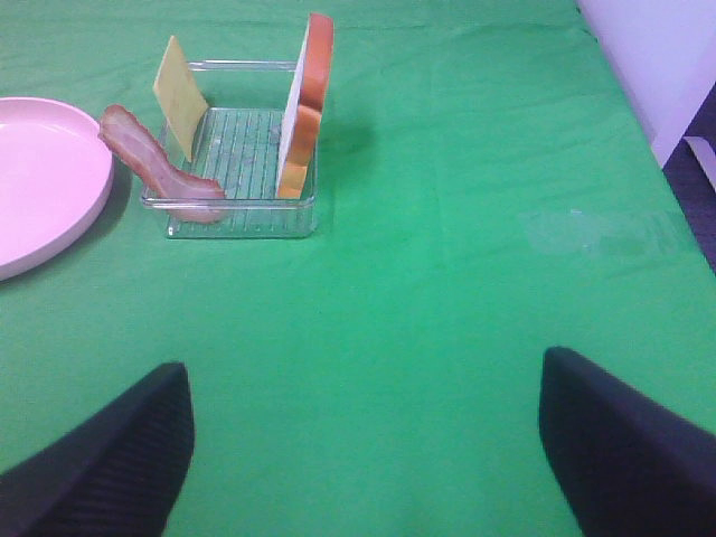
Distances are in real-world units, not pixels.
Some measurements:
How far from the point at (651, 499) is the point at (545, 110)?
Answer:
0.559 metres
Estimate how far from the lens the point at (88, 219) is.
Answer:
0.449 metres
Farther one, the point at (576, 473) or the point at (586, 256)?
Answer:
the point at (586, 256)
